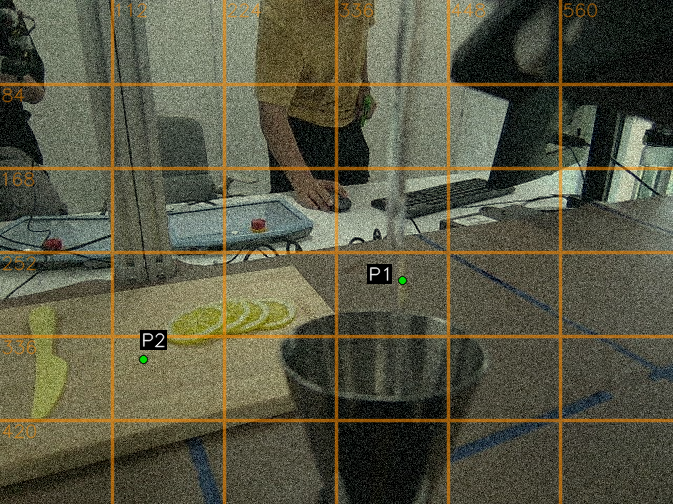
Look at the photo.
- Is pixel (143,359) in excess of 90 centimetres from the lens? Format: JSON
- {"result": false}
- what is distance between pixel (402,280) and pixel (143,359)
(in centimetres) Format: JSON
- {"result_cm": 30.3}
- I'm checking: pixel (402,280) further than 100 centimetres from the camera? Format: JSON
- {"result": false}
